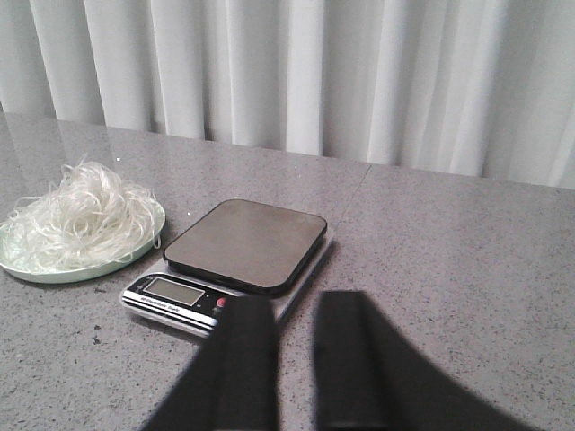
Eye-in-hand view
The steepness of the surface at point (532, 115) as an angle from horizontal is 90°.
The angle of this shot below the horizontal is 29°.
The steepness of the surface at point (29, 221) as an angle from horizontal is 45°.
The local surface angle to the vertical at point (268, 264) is 88°.
